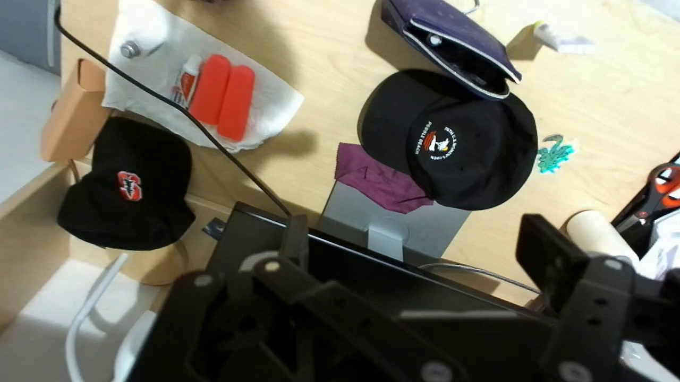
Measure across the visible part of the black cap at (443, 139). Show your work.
Actual size ≈ 25.9 cm
Edges: (360, 117), (532, 164)
Apparent size = √((532 - 360)² + (164 - 117)²) = 178 px
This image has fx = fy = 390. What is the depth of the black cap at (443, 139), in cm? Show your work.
Distance from the camera = focal length × actual size / apparent size = 390 × 25.9 / 178 = 56.7 cm
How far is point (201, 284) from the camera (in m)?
0.104
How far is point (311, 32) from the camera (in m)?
0.542
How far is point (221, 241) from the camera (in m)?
0.506
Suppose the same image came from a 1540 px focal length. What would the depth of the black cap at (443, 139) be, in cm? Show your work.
Distance from the camera = focal length × actual size / apparent size = 1540 × 25.9 / 178 = 224.1 cm
